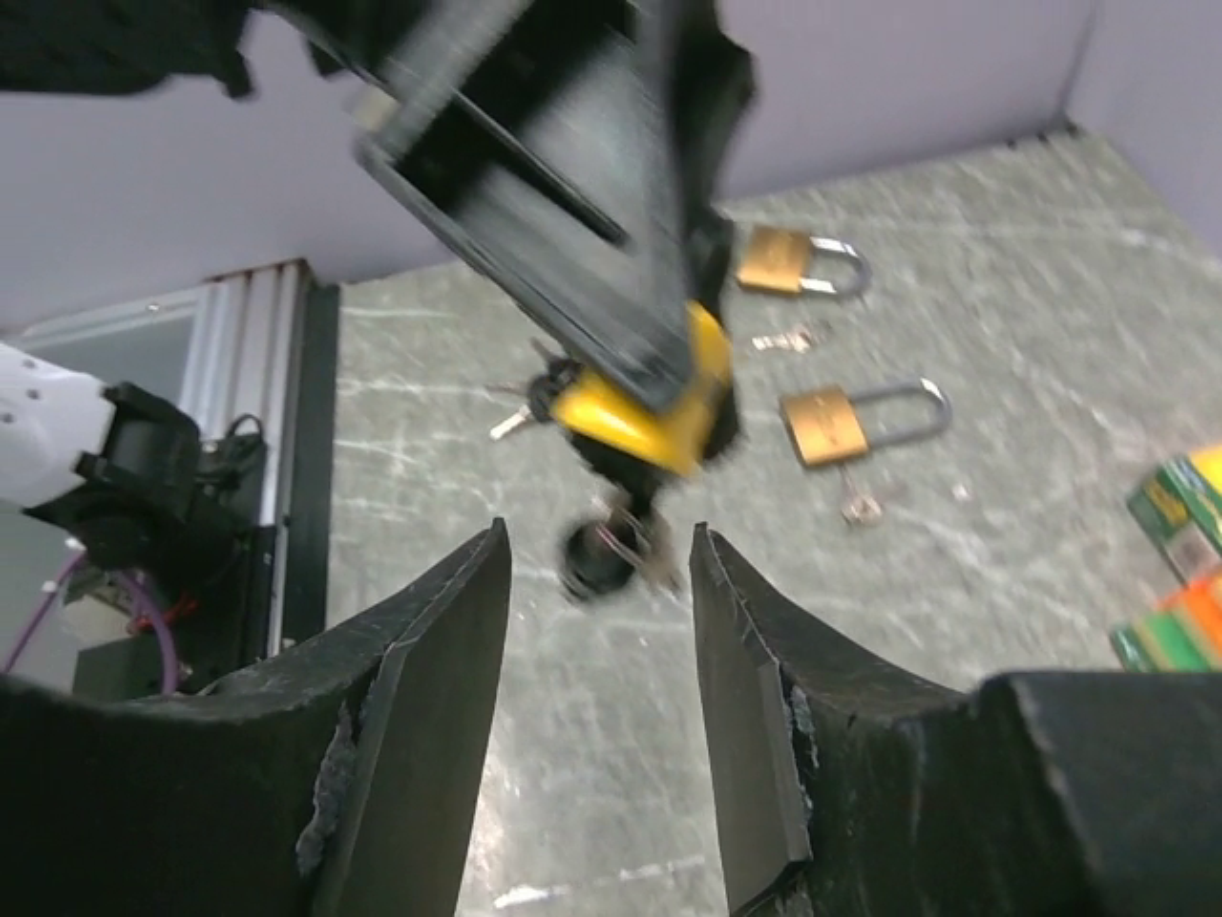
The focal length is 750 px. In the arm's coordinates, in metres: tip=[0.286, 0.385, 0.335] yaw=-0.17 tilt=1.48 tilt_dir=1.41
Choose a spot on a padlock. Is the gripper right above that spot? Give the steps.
Padlock: at (825, 428)
Where the gripper would land: (677, 819)
Error right in the image: about 0.113 m
Error up in the image: about 0.243 m
Image right, in the arm's axes = (cos(yaw), sin(yaw)) = (cos(-0.17), sin(-0.17)) = (0.986, -0.169)
Image up, in the arm's axes = (-sin(yaw), cos(yaw)) = (0.169, 0.986)
Move = error right * image right + error up * image up = 0.113 * (0.986, -0.169) + 0.243 * (0.169, 0.986) = (0.152, 0.221) m
Target = tip + move = (0.286, 0.385) + (0.152, 0.221) = (0.438, 0.606) m
Length of the move = sqrt(0.152^2 + 0.221^2) = 0.268 m
Lined up (within 0.02 m)? 0.268 >= 0.02, so no
